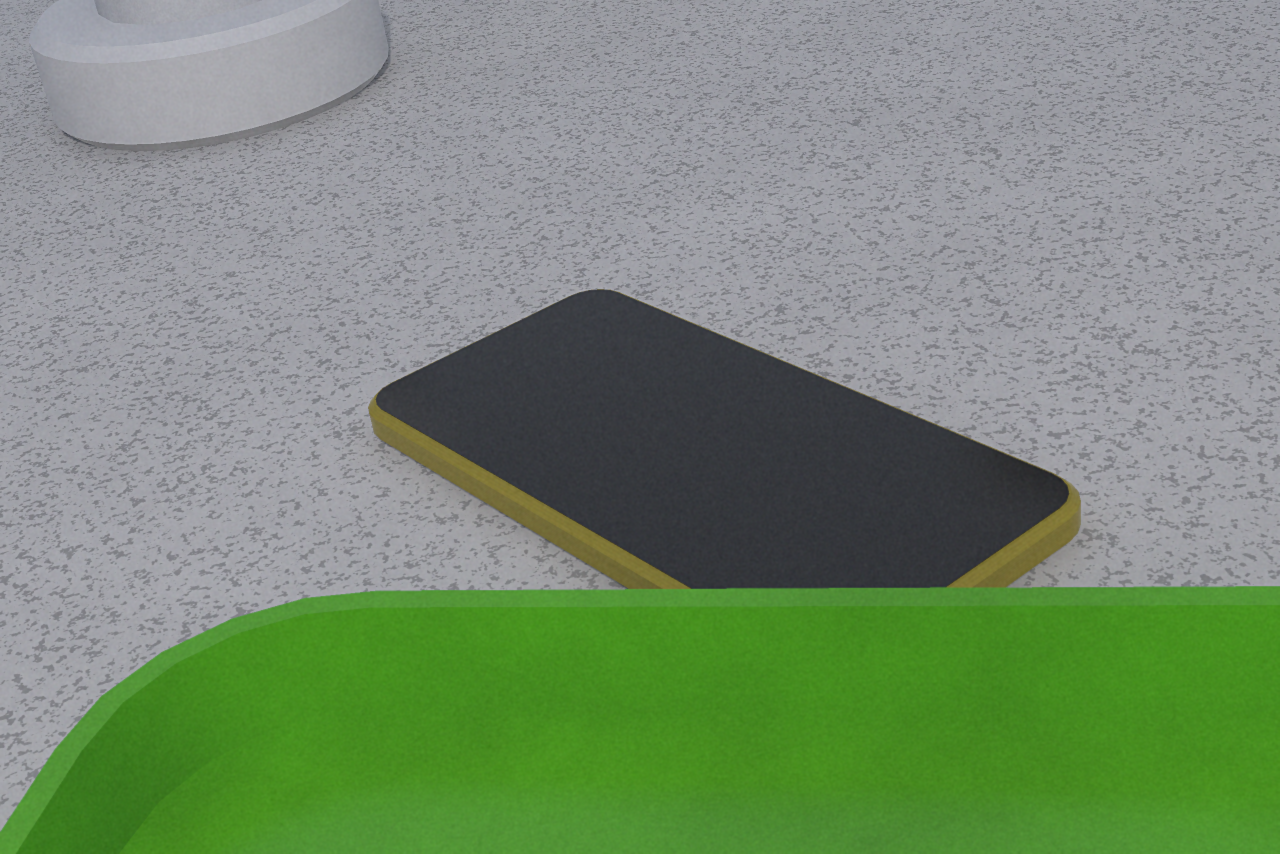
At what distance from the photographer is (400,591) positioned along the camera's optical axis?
0.940 feet

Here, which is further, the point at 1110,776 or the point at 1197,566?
the point at 1197,566

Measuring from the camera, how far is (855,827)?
0.256 metres

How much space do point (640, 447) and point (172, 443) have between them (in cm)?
11.4

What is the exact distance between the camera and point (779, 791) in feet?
0.867

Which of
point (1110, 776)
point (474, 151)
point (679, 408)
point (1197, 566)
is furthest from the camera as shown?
point (474, 151)

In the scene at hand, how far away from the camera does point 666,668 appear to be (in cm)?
28.0

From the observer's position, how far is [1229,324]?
14.70 inches

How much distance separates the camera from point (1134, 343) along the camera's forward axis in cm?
37.2

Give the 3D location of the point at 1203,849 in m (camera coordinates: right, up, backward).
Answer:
(0.079, -0.059, -0.243)

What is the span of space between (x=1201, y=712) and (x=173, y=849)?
16.1 centimetres

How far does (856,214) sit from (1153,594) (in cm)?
20.4

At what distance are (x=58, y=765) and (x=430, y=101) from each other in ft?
1.124

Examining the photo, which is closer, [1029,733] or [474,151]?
[1029,733]

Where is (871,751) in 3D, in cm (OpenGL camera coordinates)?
(3.6, -5.0, -26.9)

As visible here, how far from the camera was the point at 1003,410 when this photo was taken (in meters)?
0.355

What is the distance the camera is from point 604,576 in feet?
1.062

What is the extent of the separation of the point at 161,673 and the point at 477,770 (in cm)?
5.2

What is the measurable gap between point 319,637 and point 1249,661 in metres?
0.147

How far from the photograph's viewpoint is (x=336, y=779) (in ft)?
0.919

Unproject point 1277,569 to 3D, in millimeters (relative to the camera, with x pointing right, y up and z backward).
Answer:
(110, -25, -299)

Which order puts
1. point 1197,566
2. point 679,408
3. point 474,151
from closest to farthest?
point 1197,566 < point 679,408 < point 474,151

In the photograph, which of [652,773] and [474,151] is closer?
[652,773]
